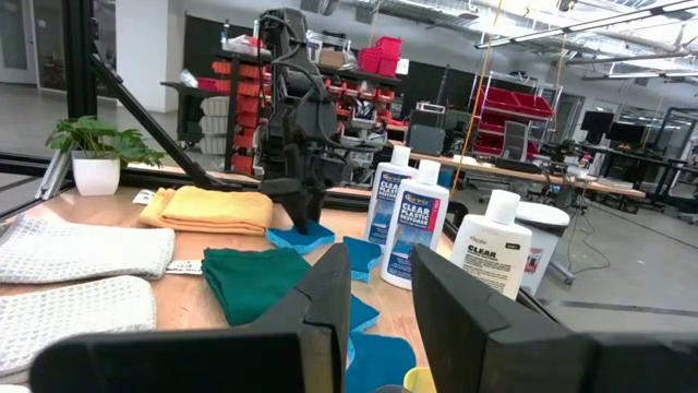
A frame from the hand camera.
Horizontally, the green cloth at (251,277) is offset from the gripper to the left.
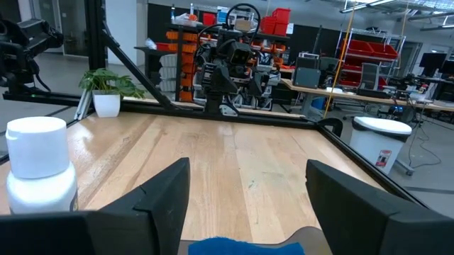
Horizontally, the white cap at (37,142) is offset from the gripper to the left.
